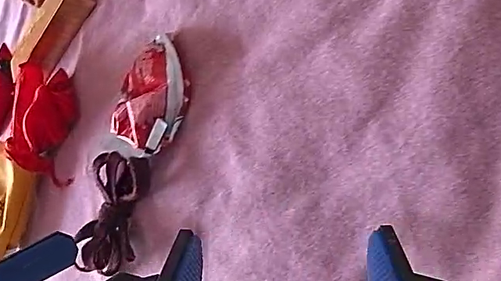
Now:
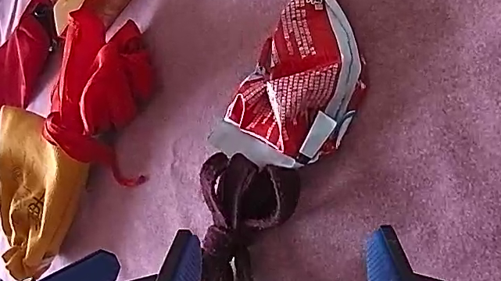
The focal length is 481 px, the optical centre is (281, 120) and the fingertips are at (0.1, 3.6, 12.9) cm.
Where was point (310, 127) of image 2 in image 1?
[152, 129]
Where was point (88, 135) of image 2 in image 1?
[34, 152]
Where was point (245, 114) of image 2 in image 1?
[119, 125]
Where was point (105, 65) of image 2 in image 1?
[38, 100]
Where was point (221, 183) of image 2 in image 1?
[104, 173]
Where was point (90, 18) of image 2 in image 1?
[33, 68]
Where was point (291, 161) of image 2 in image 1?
[142, 153]
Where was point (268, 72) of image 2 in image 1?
[127, 95]
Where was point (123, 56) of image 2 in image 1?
[53, 93]
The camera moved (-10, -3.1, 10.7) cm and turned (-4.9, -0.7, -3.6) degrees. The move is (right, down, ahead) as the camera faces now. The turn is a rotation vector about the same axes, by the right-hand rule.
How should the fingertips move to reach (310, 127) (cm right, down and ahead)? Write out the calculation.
Match in image 1: (152, 129)
Lens distortion: small
Corrected for the turn = (152, 129) rotated by (4.9, 0.7, 3.6) degrees = (159, 80)
Shift in x = 159 - 310 = -151 px
Pixels from centre = 159 - 281 = -122 px
Depth = (focal length × move right - pixels from centre × move ahead) / shift = (481 × (-10) - (-122) × 10.7) / (-151) = (-4810 - (-1305.4)) / (-151) = -3504.6 / (-151) = 23.2 cm
Right of the camera = (x - centre x) × depth / focal length = (310 - 281) × 23.2 / 481 = 1.4 cm
Down from the camera = (y - centre y) × depth / focal length = (127 - 120) × 23.2 / 481 = 0.3 cm
From the fingertips = (right, down, depth) - fingertips = (1.4, 0.3, 23.2) - (0.1, 3.6, 12.9) = (1.3, -3.3, 10.3) cm
Would closing now pinch that exact spot? no
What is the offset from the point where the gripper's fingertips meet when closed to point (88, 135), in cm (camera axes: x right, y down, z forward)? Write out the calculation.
Match in image 1: (34, 152)
Lens distortion: too large to triangulate
Estimated depth ≈ 30.7 cm
Right of the camera ≈ -13.1 cm
Down from the camera ≈ 1.0 cm
From the fingertips = (right, down, depth) - fingertips = (-13.1, 1.0, 30.7) - (0.1, 3.6, 12.9) = (-13.2, -2.6, 17.8) cm
Would closing now pinch that exact spot? no
